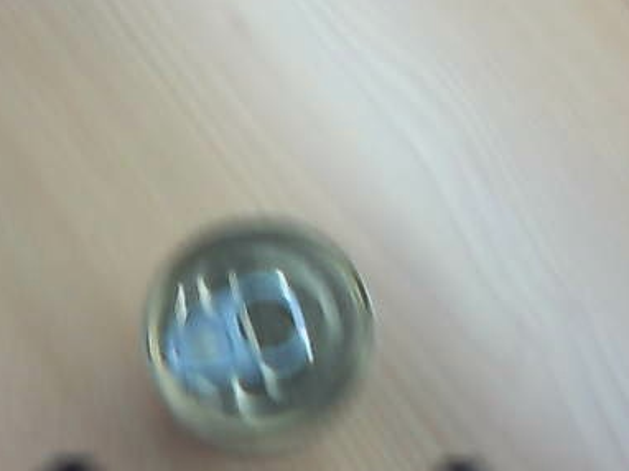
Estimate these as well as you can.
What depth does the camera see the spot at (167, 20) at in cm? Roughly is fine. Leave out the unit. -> 28
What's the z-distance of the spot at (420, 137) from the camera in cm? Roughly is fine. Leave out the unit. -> 28
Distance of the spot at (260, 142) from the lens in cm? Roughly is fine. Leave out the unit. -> 27
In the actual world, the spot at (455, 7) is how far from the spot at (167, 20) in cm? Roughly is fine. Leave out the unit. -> 12
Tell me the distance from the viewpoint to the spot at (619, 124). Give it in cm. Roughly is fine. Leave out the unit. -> 29
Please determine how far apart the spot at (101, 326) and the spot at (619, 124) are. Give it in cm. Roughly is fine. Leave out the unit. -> 21
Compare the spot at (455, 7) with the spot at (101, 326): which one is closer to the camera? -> spot at (101, 326)
